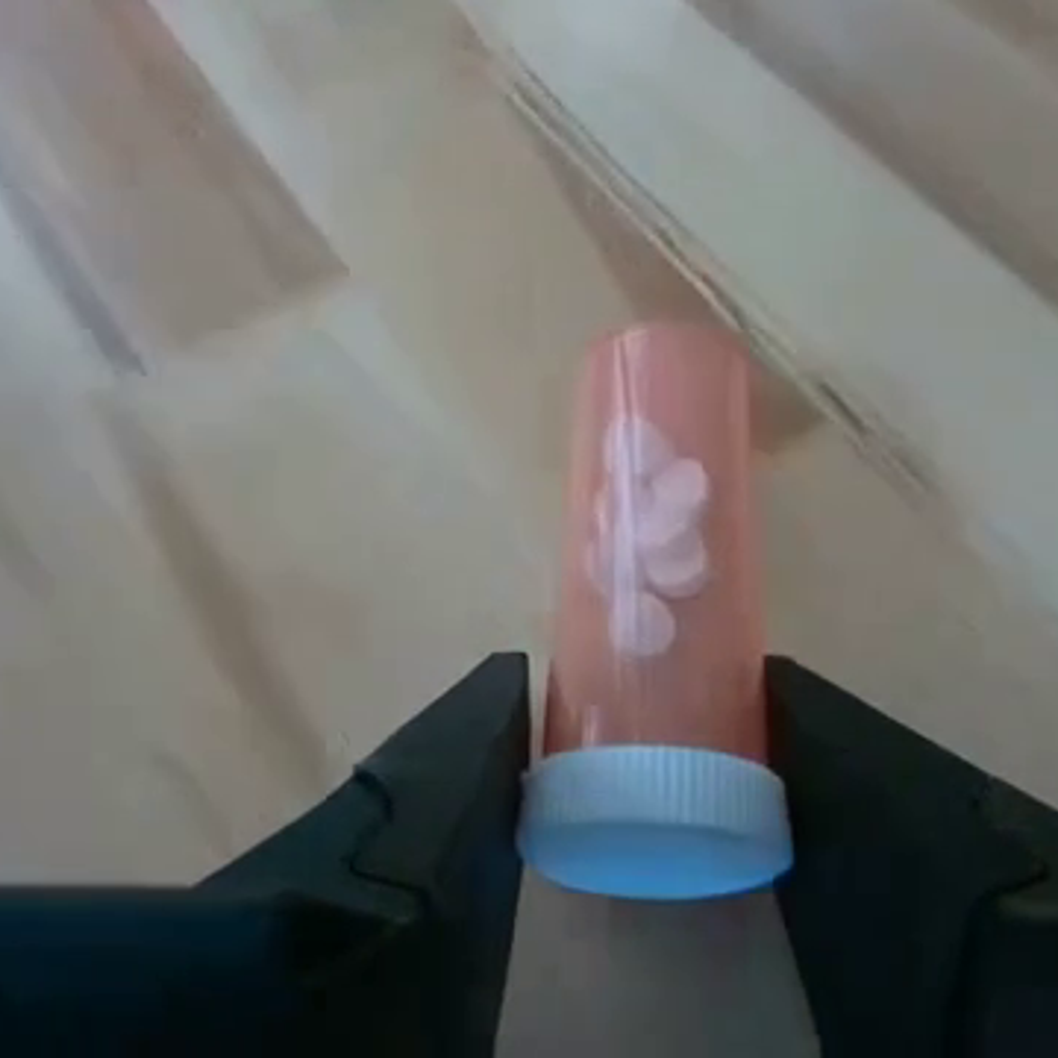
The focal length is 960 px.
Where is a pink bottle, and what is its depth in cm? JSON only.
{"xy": [656, 824], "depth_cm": 8.3}
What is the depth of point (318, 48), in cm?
18.0
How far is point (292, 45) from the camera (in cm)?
18.1
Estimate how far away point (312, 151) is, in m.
0.166
